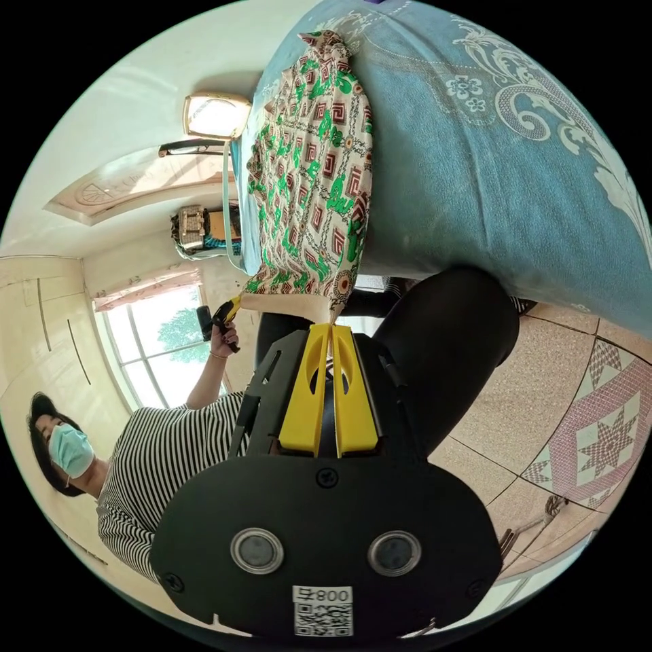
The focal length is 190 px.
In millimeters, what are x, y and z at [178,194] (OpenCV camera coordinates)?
(-1582, -1468, 1352)

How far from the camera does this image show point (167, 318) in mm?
2685

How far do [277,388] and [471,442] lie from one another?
957mm

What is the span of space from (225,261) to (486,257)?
3.40 meters

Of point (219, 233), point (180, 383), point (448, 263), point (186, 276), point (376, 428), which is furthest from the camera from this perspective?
point (180, 383)

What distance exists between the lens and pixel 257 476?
43 millimetres

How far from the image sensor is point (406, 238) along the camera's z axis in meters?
0.16

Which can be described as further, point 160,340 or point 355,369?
point 160,340

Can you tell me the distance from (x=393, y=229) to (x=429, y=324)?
0.10 m

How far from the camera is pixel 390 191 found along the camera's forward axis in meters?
0.15

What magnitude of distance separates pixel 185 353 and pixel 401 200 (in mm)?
4040

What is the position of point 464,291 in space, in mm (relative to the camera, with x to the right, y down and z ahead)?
(114, -33, 129)

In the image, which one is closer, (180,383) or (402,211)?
(402,211)

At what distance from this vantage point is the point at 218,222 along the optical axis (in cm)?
198.8

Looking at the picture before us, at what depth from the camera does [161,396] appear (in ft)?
9.49

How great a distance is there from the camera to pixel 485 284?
12.0 cm

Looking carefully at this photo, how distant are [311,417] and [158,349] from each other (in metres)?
4.15

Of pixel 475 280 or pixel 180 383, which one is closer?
pixel 475 280

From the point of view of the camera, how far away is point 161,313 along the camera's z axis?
2.60m

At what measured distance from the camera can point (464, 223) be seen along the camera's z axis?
10.8 cm

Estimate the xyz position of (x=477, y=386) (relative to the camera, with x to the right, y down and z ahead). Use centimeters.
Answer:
(13.0, 4.7, 12.8)

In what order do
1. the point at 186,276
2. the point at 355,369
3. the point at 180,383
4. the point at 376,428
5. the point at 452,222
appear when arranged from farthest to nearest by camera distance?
the point at 180,383 > the point at 186,276 > the point at 452,222 > the point at 355,369 > the point at 376,428

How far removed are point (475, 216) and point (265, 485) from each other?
0.19m
